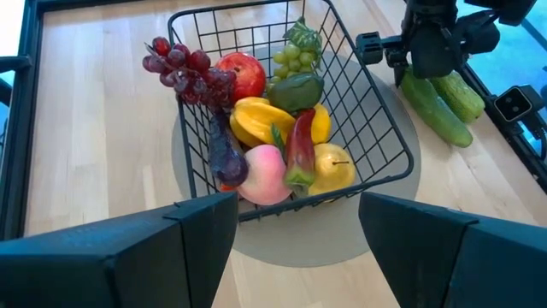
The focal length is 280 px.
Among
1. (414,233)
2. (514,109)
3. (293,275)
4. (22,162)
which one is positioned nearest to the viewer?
(414,233)

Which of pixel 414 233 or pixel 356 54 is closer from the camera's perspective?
pixel 414 233

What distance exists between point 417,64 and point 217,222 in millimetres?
372

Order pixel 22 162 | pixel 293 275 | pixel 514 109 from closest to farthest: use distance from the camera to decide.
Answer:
pixel 293 275 < pixel 22 162 < pixel 514 109

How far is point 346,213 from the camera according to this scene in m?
0.38

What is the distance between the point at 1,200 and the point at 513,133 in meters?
0.74

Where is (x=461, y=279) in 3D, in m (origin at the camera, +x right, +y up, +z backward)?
(0.043, -0.029, -0.064)

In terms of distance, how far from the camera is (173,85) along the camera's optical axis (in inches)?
11.22

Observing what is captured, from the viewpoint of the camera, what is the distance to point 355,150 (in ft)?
1.37

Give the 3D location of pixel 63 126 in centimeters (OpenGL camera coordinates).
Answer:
(-32.4, 4.7, -41.9)

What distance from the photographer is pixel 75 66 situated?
473 mm

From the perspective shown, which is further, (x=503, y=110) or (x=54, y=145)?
(x=503, y=110)

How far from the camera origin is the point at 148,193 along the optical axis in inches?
14.87

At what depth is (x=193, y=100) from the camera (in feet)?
0.99

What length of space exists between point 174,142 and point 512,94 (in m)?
0.53

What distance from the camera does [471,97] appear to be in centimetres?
43.2

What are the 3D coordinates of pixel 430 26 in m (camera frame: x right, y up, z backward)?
(0.201, 0.169, -0.356)

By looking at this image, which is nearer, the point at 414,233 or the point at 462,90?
the point at 414,233

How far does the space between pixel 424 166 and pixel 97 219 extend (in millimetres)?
465

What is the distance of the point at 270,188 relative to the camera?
0.33 meters

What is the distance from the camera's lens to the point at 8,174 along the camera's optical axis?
37.1 cm

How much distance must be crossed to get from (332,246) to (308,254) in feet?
0.11

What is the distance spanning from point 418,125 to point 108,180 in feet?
1.56
